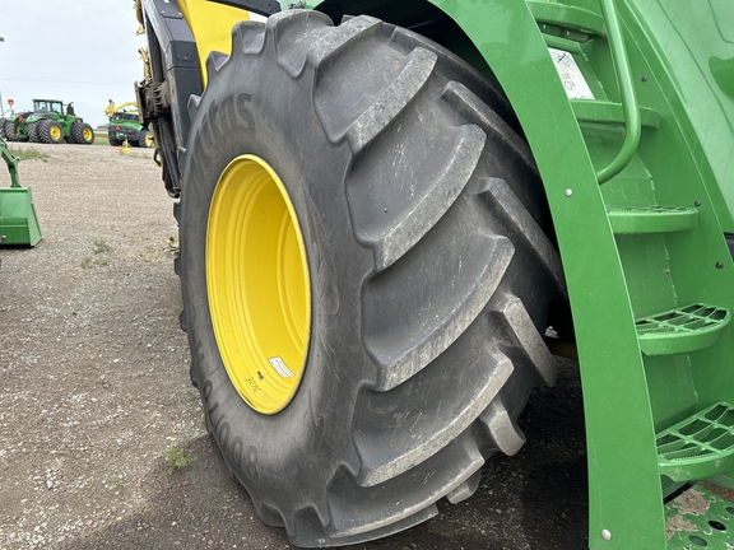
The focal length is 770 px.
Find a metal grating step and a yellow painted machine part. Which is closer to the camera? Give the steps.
Metal grating step: at (682, 330), depth ≈ 232.7 cm
Yellow painted machine part: at (258, 283), depth ≈ 360.6 cm
Comparison: 232.7 < 360.6
Closer: metal grating step
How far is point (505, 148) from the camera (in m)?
2.408
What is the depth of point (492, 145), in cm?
240.1
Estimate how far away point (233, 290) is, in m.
3.577
